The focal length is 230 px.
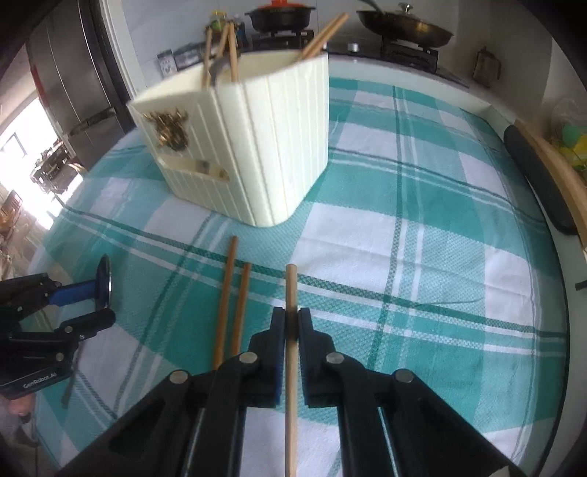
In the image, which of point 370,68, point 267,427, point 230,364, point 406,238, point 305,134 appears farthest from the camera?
point 370,68

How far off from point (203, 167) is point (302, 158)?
0.263ft

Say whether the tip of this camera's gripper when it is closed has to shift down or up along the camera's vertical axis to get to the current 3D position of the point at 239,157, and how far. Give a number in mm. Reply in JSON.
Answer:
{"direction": "up", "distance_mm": 97}

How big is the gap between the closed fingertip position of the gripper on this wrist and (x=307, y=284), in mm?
40

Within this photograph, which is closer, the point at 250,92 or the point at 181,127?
the point at 250,92

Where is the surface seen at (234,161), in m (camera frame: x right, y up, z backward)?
(-0.036, 0.060, -0.136)

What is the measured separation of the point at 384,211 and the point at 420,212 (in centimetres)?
4.0

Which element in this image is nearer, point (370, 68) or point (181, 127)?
point (181, 127)

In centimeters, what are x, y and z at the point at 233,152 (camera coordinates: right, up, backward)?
(-3.5, 6.4, -12.8)

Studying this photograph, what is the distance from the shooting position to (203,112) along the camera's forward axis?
4.19 inches

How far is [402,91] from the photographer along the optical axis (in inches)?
13.99

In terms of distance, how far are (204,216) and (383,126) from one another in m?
0.281

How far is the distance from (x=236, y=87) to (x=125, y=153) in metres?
0.416

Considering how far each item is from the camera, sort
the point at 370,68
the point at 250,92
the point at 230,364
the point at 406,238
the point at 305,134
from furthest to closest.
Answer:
1. the point at 370,68
2. the point at 406,238
3. the point at 305,134
4. the point at 250,92
5. the point at 230,364

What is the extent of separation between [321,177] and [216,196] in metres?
0.108

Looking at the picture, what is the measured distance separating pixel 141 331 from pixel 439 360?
0.237m

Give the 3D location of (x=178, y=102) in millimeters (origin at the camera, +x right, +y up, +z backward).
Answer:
(-70, 96, -106)

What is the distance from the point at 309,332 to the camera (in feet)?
0.291

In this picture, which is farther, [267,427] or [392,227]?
[392,227]

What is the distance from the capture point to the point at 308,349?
78mm

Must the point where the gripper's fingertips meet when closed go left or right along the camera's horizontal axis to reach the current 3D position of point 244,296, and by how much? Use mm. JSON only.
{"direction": "left", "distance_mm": 35}

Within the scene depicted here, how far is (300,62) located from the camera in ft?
0.355

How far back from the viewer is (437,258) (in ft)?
0.539

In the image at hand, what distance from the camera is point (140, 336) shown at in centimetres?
15.1

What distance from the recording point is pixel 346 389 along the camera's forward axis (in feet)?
0.183

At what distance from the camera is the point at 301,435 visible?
0.110 m

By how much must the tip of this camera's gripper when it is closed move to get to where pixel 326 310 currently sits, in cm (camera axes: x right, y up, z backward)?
(2.5, -0.3, -2.5)
